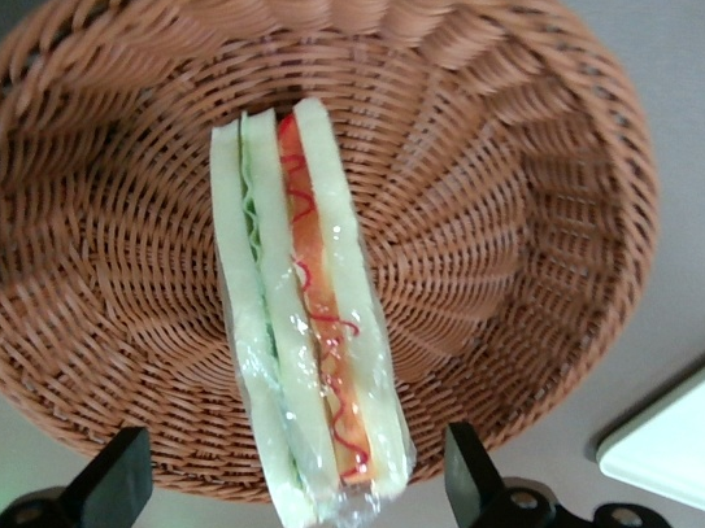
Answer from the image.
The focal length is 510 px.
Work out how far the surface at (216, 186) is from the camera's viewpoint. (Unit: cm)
Around 18.9 centimetres.
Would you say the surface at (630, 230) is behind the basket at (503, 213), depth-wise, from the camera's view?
no
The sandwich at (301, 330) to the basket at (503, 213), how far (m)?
Around 0.122 metres.
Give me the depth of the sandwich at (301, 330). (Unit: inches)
It's 7.0 inches away.
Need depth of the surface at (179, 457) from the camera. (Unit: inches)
Maybe 11.0 inches.
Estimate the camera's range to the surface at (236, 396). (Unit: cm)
30.3 centimetres.
